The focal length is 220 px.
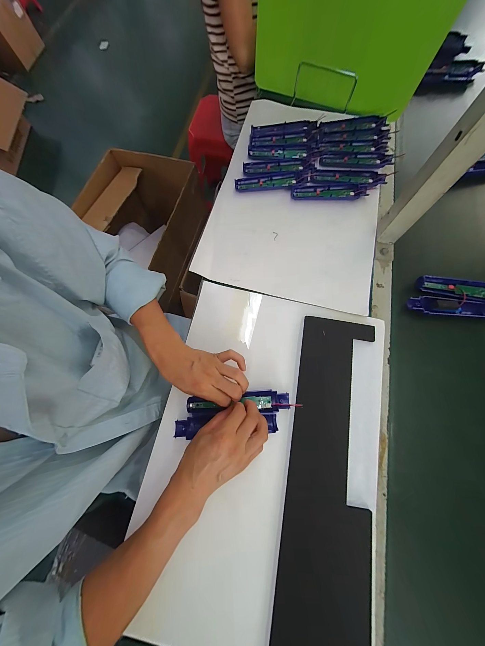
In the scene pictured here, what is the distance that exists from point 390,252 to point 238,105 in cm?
80.0

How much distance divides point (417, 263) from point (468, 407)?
0.308 meters

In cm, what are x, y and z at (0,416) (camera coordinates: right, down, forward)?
(-18.1, 7.0, 16.5)

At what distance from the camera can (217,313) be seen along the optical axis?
44.8cm

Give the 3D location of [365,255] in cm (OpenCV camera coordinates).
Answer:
(25.6, -14.1, 46.2)

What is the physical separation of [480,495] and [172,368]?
509 millimetres

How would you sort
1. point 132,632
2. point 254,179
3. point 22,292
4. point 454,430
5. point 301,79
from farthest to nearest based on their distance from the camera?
point 301,79
point 254,179
point 454,430
point 132,632
point 22,292

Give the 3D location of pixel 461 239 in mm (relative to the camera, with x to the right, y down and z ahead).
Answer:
(545, -209, 550)

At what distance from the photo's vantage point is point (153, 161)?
0.887 m

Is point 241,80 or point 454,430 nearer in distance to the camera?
point 454,430

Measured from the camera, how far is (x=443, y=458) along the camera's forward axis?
378 mm

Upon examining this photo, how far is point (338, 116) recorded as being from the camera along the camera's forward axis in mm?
601

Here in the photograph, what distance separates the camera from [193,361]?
33.7 cm

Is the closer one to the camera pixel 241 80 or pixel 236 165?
pixel 236 165

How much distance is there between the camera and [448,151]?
1.051ft

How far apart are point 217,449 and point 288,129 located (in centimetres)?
73.7

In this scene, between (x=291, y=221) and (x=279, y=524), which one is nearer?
(x=279, y=524)

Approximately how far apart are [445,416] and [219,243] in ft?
1.777

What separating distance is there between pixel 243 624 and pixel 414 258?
0.722 metres

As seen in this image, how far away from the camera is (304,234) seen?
19.02 inches

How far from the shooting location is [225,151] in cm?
104.3

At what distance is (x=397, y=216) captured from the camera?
425 mm

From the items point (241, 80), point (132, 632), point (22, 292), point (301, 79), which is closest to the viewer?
point (22, 292)
